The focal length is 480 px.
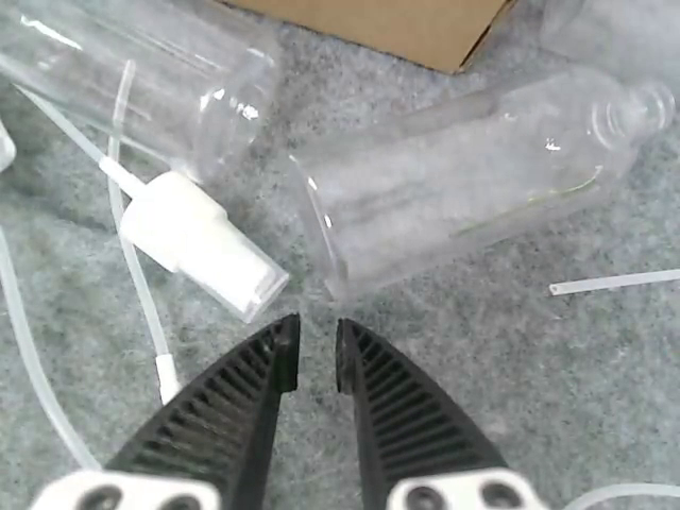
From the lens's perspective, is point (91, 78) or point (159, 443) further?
point (91, 78)

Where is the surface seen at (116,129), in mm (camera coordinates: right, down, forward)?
(-70, -38, 145)

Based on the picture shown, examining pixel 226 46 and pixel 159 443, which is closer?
pixel 159 443

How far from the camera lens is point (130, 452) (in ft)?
0.274

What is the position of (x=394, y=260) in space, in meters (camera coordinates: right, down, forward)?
(0.014, 0.002, 0.148)

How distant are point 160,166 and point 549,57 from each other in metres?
0.135

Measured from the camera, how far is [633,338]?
0.153 meters

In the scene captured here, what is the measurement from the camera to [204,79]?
0.148 metres

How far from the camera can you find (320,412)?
13.9 centimetres

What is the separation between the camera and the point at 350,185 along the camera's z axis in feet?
0.487

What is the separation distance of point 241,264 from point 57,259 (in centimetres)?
5.4

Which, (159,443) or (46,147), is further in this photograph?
(46,147)

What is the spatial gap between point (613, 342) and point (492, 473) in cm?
9.6

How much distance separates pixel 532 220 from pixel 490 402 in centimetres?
5.9

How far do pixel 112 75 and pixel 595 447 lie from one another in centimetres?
18.6

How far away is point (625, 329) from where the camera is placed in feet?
0.502

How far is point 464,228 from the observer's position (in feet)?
0.497

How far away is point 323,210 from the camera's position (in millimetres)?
147

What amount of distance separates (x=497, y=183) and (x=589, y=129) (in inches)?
1.47

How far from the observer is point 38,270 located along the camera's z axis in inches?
5.42

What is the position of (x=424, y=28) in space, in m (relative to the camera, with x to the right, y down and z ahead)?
(0.024, -0.072, 0.152)
